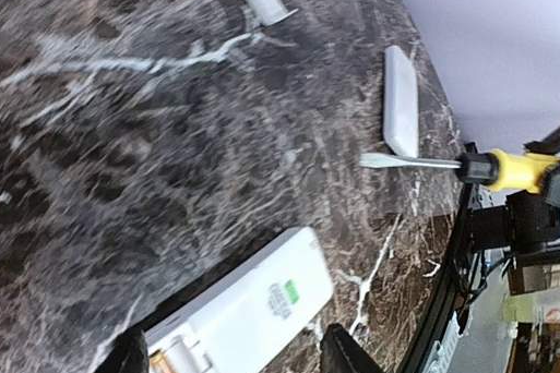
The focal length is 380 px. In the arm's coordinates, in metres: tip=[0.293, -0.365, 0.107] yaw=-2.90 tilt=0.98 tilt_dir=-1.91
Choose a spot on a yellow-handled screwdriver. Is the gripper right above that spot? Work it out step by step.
Yellow-handled screwdriver: at (500, 171)
Where the gripper would land: (115, 314)
Gap right in the picture ≈ 0.107 m
Gap up in the picture ≈ 0.053 m
Picture right, in the arm's axes = (cos(yaw), sin(yaw)) = (cos(-2.90), sin(-2.90)) = (-0.971, -0.239)
Picture up, in the arm's axes = (-sin(yaw), cos(yaw)) = (0.239, -0.971)
Move = gap right × picture right + gap up × picture up = 0.107 × (-0.971, -0.239) + 0.053 × (0.239, -0.971) = (-0.091, -0.077) m
Target = tip + move = (0.293, -0.365) + (-0.091, -0.077) = (0.202, -0.442) m
Distance to move = √((-0.091)² + (-0.077)²) = 0.119 m
Lined up (within 0.02 m)? 0.119 ≥ 0.02, so no
